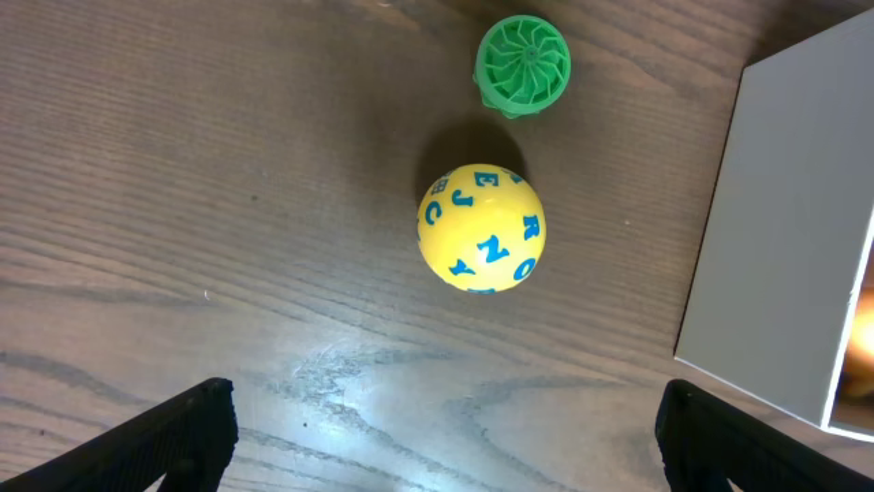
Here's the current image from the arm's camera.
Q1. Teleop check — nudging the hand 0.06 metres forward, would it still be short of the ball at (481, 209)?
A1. yes

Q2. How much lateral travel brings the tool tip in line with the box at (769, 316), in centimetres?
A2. My estimate is 15.8 centimetres right.

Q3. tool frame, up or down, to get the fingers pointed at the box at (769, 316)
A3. In the tool frame, pointing straight at the box at (769, 316) requires the gripper to move down.

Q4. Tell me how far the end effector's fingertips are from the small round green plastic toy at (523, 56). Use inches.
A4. That's about 7.9 inches.

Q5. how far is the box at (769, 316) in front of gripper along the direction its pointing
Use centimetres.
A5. 10.4 centimetres forward.

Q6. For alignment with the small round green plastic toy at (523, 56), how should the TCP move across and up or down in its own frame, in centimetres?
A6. It's 4.4 centimetres right and 5.9 centimetres up in the gripper's frame.

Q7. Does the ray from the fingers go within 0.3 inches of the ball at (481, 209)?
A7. no

